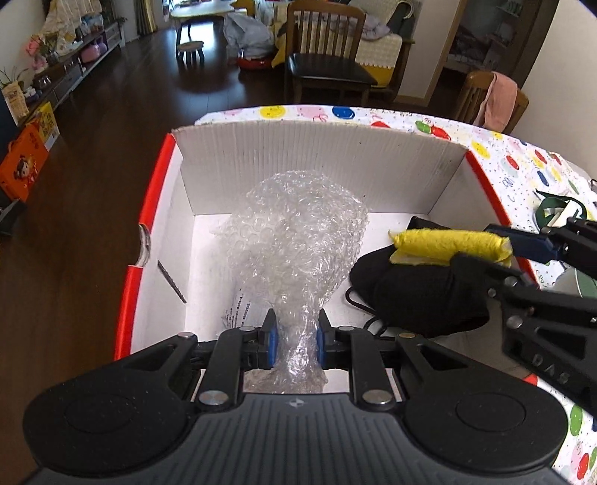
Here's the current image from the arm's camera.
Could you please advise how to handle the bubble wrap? Grip it gently, without popping it.
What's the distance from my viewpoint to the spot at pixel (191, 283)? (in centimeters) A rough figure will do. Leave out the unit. 25
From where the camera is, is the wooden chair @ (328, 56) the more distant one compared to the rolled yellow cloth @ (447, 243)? Yes.
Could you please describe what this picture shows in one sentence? A black gripper holds clear bubble wrap over an open white box with red edges, with a black pouch-like item and a yellow packet at its right side, in a room with a dark wooden floor and chairs.
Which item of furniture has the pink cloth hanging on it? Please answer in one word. Chair
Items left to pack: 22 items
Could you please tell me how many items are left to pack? 22 items are left.
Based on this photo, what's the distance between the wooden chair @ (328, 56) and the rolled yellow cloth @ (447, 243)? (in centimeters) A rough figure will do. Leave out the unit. 163
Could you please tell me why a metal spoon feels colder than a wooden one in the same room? Metal conducts heat away from your hand faster than wood does.
